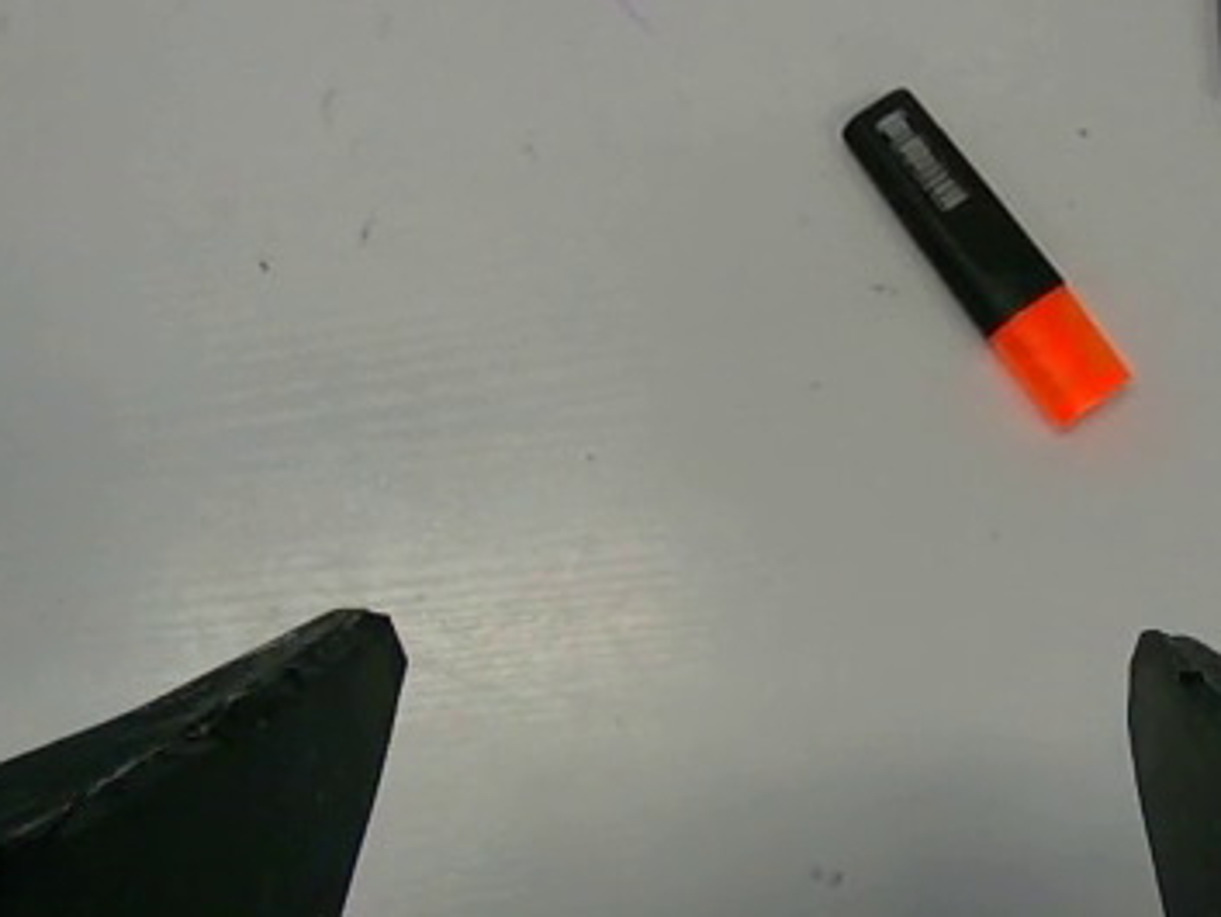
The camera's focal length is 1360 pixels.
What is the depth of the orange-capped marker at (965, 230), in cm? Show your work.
Real span: about 10.4 cm
Endpoints: (872, 104), (1096, 407)
Apparent span = sqrt((1096 - 872)^2 + (407 - 104)^2) = 377 px
Distance = focal length * real span / apparent span = 1360 * 10.4 / 377 = 37.5 cm
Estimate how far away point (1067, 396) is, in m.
0.367
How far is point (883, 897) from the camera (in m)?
0.353
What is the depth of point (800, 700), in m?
0.358
